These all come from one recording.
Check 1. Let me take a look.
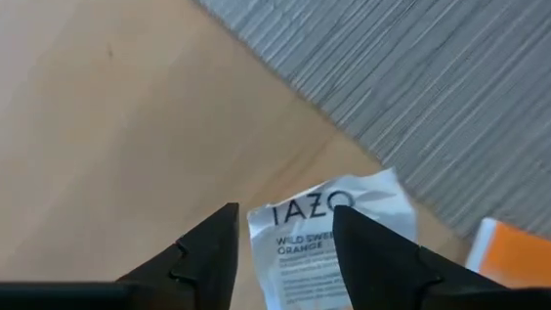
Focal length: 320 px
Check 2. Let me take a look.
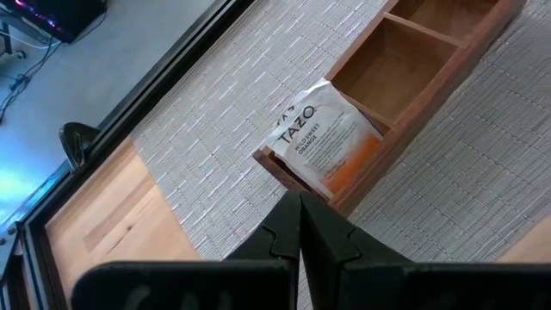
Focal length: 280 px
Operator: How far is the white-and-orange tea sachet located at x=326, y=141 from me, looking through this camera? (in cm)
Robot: 19.4
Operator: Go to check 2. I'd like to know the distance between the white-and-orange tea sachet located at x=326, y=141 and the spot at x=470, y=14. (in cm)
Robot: 18.7
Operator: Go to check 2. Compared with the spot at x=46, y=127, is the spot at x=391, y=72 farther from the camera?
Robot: No
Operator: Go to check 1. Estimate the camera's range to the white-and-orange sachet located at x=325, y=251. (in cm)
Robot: 12.5
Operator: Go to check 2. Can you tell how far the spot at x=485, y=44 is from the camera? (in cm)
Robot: 21.9
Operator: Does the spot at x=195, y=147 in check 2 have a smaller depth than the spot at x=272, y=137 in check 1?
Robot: No
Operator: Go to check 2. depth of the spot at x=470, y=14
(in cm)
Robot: 24.5
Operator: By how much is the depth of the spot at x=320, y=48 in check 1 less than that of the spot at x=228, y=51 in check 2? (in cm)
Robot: 22.9
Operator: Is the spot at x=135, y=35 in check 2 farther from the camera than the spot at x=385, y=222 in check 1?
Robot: Yes
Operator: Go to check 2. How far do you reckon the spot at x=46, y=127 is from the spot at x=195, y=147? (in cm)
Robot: 235.8
